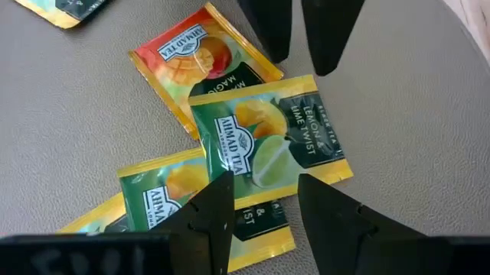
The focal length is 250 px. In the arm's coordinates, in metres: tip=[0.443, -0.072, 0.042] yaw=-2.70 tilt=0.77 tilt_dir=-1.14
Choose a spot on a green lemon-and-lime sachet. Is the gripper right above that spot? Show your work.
Green lemon-and-lime sachet: pixel (264, 133)
Where the gripper would land: (267, 189)
Offset right in the picture ≈ -0.001 m
Offset up in the picture ≈ 0.028 m
Picture right, in the arm's axes = (cos(yaw), sin(yaw)) = (cos(-2.70), sin(-2.70)) = (-0.904, -0.427)
Picture up, in the arm's axes = (-sin(yaw), cos(yaw)) = (0.427, -0.904)
Move = offset right × picture right + offset up × picture up = -0.001 × (-0.904, -0.427) + 0.028 × (0.427, -0.904) = (0.013, -0.025) m
New position = tip + move = (0.443, -0.072) + (0.013, -0.025) = (0.456, -0.097) m
Distance to move = √(0.013² + (-0.025)²) = 0.028 m
Lined up (within 0.02 m)? 0.028 ≥ 0.02, so no
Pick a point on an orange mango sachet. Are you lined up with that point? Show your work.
Orange mango sachet: pixel (203, 64)
Where the gripper would land: (267, 189)
Offset right in the picture ≈ -0.036 m
Offset up in the picture ≈ 0.073 m
Picture right, in the arm's axes = (cos(yaw), sin(yaw)) = (cos(-2.70), sin(-2.70)) = (-0.904, -0.427)
Picture up, in the arm's axes = (-sin(yaw), cos(yaw)) = (0.427, -0.904)
Move = offset right × picture right + offset up × picture up = -0.036 × (-0.904, -0.427) + 0.073 × (0.427, -0.904) = (0.064, -0.051) m
New position = tip + move = (0.443, -0.072) + (0.064, -0.051) = (0.507, -0.123) m
Distance to move = √(0.064² + (-0.051)²) = 0.082 m
Lined up (within 0.02 m)? 0.082 ≥ 0.02, so no
